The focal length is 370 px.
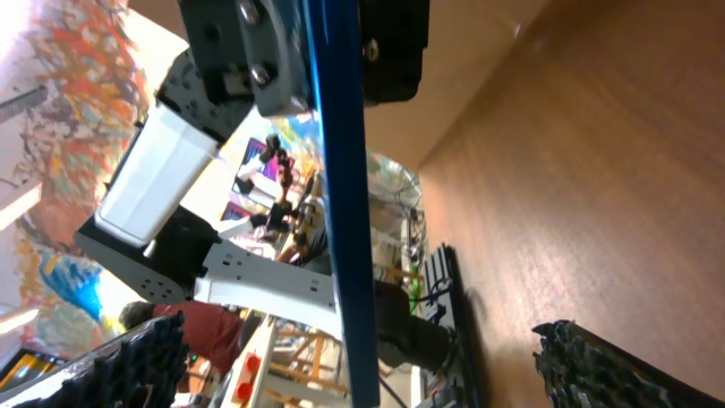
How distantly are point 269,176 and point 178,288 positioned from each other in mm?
2013

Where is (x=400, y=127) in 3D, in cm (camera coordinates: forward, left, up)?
(88.9, -10.0, 18.3)

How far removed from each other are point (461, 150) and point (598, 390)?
753 mm

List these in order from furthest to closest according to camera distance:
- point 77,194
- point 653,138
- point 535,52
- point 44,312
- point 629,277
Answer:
point 44,312 > point 77,194 > point 535,52 > point 653,138 > point 629,277

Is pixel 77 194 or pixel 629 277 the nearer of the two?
pixel 629 277

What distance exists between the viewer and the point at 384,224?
2.66 meters

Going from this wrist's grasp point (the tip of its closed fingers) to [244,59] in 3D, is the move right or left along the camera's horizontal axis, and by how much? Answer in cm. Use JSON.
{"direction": "left", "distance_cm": 5.1}

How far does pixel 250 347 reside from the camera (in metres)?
1.79

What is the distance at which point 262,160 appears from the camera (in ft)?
7.72

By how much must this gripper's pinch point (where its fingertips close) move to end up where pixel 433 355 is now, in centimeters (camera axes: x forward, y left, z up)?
(37.8, -9.6, -16.1)

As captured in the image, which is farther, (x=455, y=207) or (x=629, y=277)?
(x=455, y=207)

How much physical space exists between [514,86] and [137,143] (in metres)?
0.66

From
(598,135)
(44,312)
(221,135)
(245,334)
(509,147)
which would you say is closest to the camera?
(221,135)

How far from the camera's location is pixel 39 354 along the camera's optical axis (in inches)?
149.59

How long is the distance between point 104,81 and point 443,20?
107.89 inches

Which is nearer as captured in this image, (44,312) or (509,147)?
(509,147)

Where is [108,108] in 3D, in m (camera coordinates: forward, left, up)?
(2.678, 1.847, 0.699)

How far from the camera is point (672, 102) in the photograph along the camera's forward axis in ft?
1.29

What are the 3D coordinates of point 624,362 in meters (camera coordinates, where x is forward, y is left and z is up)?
(0.068, -0.050, -0.030)

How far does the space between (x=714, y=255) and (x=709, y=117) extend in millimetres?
144

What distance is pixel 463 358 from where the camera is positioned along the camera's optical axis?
47.2cm

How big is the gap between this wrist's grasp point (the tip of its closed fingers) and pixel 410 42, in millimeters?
128

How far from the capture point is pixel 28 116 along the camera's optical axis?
271.3 centimetres

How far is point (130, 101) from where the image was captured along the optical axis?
265.2cm

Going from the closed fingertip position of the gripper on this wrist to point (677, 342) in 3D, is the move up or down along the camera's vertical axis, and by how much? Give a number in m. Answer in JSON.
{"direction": "down", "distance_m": 0.077}

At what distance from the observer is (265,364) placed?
1475 mm

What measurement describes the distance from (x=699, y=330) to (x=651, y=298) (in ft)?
0.14
